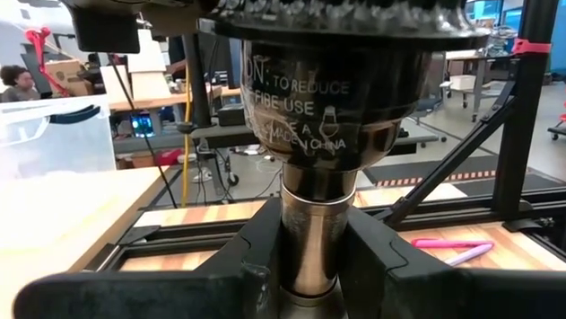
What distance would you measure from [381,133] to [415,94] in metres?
0.011

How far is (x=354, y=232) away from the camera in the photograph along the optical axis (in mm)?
77

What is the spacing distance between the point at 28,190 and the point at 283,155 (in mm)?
727

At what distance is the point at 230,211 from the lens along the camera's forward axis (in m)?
0.571

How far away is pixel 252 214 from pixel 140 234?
0.200 metres

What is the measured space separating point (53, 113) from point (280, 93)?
73.0cm

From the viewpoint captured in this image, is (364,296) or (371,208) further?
(371,208)

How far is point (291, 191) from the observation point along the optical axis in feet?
0.256

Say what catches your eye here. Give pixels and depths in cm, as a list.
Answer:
- socket (333,91): 5.8 cm

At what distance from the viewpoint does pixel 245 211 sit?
1.866 ft

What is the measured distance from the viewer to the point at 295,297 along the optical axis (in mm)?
87

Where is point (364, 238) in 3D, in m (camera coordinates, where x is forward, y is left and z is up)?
(0.072, -0.020, -0.020)

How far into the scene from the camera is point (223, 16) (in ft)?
0.186

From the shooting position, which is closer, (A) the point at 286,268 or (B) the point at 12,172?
(A) the point at 286,268

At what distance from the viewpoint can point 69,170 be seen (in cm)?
65.4

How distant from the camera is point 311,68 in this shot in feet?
0.186

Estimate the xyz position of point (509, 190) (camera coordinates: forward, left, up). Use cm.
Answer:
(49.0, -38.9, -5.4)
